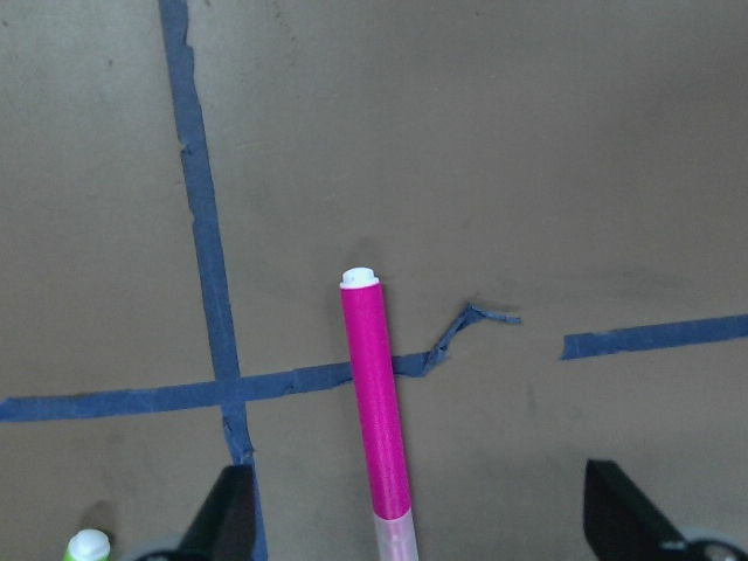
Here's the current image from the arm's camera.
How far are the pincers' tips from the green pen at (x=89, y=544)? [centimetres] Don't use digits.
fourteen centimetres
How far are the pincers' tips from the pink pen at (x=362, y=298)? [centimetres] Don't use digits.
seven centimetres
